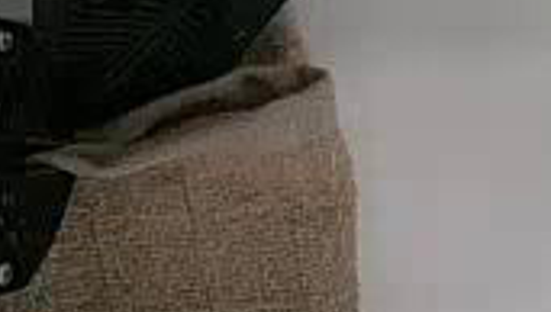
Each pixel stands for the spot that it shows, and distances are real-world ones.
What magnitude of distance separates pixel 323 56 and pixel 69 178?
107 mm

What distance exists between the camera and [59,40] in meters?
0.187

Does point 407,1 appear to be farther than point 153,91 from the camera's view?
Yes

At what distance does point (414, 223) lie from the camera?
0.918ft

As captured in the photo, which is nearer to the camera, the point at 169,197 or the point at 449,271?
the point at 169,197

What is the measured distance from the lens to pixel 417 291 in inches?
11.12

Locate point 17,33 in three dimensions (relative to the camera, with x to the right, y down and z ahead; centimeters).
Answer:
(-6.3, -3.0, 17.5)

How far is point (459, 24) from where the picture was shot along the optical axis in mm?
283

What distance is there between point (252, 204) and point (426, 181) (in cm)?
8.3

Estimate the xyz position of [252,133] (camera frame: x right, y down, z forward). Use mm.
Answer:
(-7, -7, 228)

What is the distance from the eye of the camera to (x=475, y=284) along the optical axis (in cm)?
29.4

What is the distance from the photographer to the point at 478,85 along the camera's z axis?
0.945 feet

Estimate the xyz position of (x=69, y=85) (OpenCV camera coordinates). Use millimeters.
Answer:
(-57, -20, 197)

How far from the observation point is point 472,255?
29.3 centimetres

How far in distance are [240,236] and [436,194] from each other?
3.65 inches

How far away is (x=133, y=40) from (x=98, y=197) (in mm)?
54

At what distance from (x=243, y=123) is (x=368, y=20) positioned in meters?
0.074

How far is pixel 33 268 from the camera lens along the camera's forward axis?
0.590ft

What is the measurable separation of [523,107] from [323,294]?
0.417 ft

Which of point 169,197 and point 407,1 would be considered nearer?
point 169,197

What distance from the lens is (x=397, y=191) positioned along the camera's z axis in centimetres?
27.6
